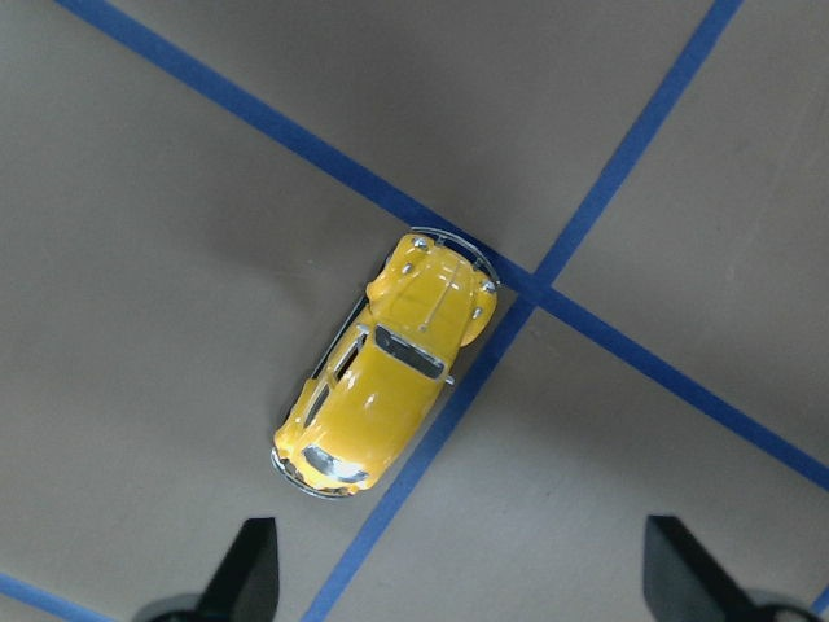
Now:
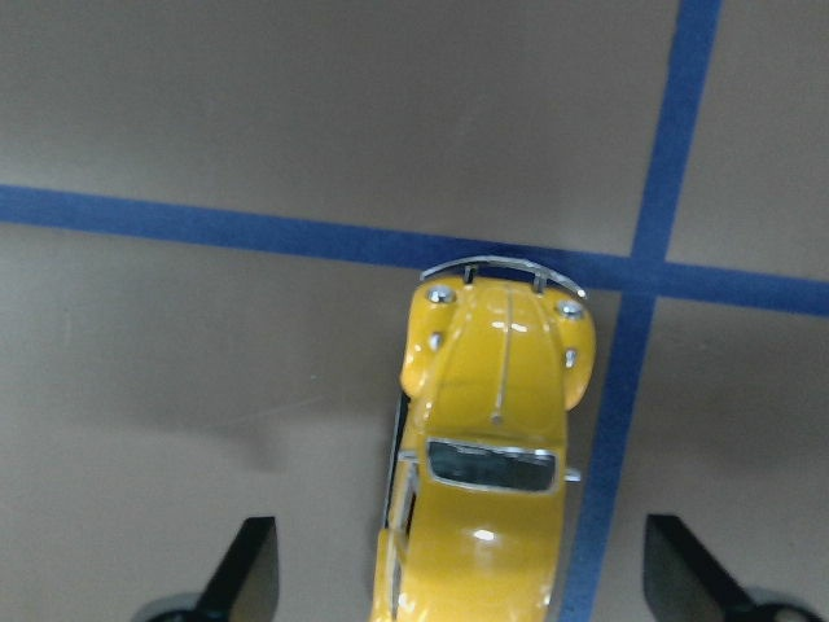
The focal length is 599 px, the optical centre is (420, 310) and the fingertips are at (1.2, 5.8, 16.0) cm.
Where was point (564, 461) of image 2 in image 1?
[448, 371]
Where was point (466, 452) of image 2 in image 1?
[396, 340]
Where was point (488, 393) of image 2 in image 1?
[424, 312]
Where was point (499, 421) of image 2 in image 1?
[423, 331]
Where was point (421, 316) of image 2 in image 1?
[403, 252]
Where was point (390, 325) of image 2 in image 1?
[374, 250]
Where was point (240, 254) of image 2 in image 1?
[302, 162]
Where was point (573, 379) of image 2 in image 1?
[472, 327]
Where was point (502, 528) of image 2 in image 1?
[400, 389]
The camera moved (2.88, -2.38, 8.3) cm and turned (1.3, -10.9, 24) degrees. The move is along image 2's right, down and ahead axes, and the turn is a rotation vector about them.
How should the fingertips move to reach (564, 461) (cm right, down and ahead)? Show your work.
Match in image 1: (448, 371)
Lens distortion: small
Without the rotation = (448, 371) rotated by (-1.3, 10.9, -24) degrees = (588, 345)
Parallax in y = 345 - 461 = -116 px
Pixels from centre = 345 - 310 = 35 px
Depth = (focal length * move down - pixels from centre * move ahead) / parallax = (599 * (-2.38) - 35 * 8.3) / (-116) = (-1425.62 - 290.5) / (-116) = -1716.12 / (-116) = 14.8 cm
Right of the camera = (x - centre x) * depth / focal length = (564 - 420) * 14.8 / 599 = 3.6 cm
Down from the camera = (y - centre y) * depth / focal length = (461 - 310) * 14.8 / 599 = 3.7 cm
Offset = (right, down, depth) - fingertips = (3.6, 3.7, 14.8) - (1.2, 5.8, 16.0) = (2.4, -2.1, -1.2) cm
Between the fingers? no
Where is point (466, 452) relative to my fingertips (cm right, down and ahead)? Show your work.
Match in image 1: (396, 340)
Lens distortion: small
Without the rotation = (396, 340) rotated by (-1.3, 10.9, -24) degrees = (525, 337)
Parallax in y = 337 - 452 = -115 px
Pixels from centre = 337 - 310 = 27 px
Depth = (focal length * move down - pixels from centre * move ahead) / parallax = (599 * (-2.38) - 27 * 8.3) / (-115) = (-1425.62 - 224.1) / (-115) = -1649.72 / (-115) = 14.3 cm
Right of the camera = (x - centre x) * depth / focal length = (466 - 420) * 14.3 / 599 = 1.1 cm
Down from the camera = (y - centre y) * depth / focal length = (452 - 310) * 14.3 / 599 = 3.4 cm
Offset = (right, down, depth) - fingertips = (1.1, 3.4, 14.3) - (1.2, 5.8, 16.0) = (-0.1, -2.4, -1.7) cm
Between the fingers? no
